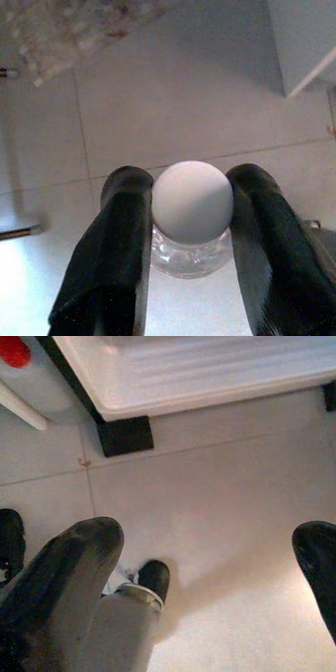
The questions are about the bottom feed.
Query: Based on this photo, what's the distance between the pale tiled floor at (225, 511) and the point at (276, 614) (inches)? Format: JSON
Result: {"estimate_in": 9.9}
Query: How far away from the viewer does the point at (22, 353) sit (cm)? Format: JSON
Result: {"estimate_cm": 42.6}
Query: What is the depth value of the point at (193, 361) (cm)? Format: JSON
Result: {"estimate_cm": 57.9}
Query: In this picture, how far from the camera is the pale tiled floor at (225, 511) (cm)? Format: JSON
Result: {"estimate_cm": 63.8}
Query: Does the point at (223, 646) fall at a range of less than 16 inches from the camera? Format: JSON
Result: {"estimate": false}
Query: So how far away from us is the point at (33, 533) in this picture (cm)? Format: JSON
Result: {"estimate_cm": 64.1}
